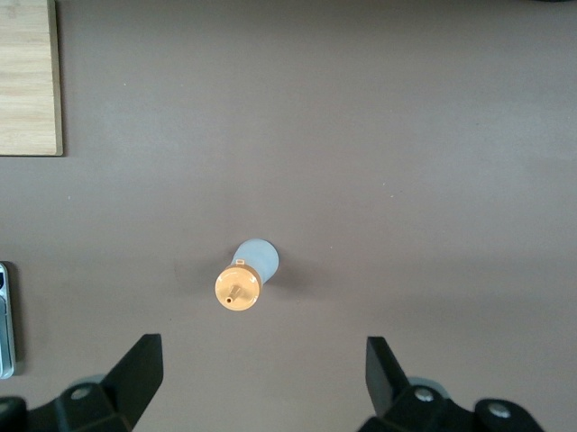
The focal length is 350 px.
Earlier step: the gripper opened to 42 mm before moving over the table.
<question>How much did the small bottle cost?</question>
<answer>Can't tell from the photo</answer>
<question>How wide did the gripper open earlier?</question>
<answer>The gripper opened to 42 mm.</answer>
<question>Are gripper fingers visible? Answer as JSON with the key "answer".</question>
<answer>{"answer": "yes"}</answer>
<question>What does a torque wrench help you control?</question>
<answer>It helps you control how tightly a bolt or nut is turned.</answer>
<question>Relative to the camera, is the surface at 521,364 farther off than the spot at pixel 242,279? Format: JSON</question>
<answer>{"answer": true}</answer>
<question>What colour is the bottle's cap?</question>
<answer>Orange</answer>
